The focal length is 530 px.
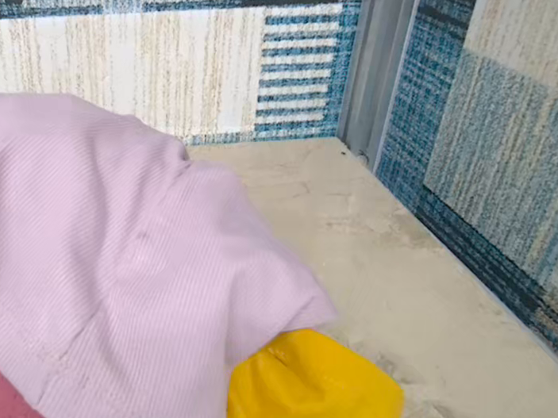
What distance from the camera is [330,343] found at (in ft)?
0.765

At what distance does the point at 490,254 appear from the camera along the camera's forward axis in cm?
45.9

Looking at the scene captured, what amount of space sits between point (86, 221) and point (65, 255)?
1.7cm

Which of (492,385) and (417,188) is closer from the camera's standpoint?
(492,385)

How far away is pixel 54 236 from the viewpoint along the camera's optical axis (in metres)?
0.198

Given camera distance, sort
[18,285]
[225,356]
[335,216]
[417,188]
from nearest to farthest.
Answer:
[18,285], [225,356], [335,216], [417,188]

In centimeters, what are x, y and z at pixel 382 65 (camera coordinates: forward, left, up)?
(52.6, -8.3, 12.1)

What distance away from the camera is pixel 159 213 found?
0.223 meters

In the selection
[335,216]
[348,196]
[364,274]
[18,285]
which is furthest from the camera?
[348,196]

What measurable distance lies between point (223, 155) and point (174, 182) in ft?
0.795

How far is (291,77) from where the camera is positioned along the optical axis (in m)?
0.533

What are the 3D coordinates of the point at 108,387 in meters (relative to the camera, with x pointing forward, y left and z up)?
(0.178, 0.059, -0.058)

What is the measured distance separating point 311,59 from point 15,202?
378mm

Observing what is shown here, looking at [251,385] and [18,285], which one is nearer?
[18,285]

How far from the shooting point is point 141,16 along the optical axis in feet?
1.482

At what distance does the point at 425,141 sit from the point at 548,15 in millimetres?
138

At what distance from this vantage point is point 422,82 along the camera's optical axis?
1.662 ft

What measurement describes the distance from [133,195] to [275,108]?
0.332m

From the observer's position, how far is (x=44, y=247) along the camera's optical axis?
0.195 meters

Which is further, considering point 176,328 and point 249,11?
point 249,11

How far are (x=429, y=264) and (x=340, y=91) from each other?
0.728 ft

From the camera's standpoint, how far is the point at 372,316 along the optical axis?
339mm

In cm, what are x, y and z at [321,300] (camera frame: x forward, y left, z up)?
(23.0, -1.4, -3.4)
